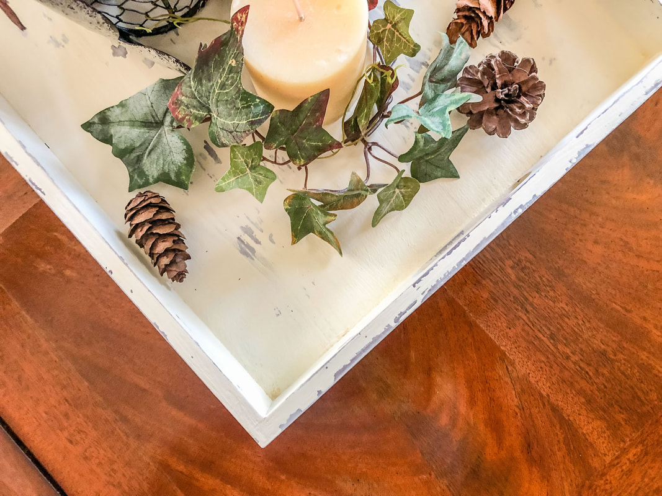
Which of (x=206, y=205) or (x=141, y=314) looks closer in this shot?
(x=206, y=205)

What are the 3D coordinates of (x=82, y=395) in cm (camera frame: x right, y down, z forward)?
(-27, 16, 49)

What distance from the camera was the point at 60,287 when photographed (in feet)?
1.59

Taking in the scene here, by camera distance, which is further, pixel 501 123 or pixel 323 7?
pixel 501 123

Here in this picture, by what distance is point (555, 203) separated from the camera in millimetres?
486

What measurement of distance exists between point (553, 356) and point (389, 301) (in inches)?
9.5

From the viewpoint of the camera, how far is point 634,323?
19.2 inches

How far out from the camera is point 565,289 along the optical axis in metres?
0.49

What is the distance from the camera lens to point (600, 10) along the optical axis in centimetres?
38

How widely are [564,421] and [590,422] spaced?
0.09 ft

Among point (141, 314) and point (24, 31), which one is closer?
point (24, 31)

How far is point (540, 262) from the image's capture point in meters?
0.49

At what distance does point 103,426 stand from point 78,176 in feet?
0.91

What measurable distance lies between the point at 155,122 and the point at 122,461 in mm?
372

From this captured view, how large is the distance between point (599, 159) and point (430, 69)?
27 centimetres

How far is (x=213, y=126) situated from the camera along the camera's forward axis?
1.03ft

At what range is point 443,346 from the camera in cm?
49

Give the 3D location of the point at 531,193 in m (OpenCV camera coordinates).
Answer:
(0.16, -0.04, 0.35)

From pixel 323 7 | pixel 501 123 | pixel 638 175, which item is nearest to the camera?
pixel 323 7

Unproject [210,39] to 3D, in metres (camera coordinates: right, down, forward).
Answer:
(-0.11, -0.19, 0.40)

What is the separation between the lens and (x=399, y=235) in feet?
1.26

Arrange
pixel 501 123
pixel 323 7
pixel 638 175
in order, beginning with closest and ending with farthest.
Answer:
pixel 323 7
pixel 501 123
pixel 638 175

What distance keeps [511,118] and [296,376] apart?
0.92 ft
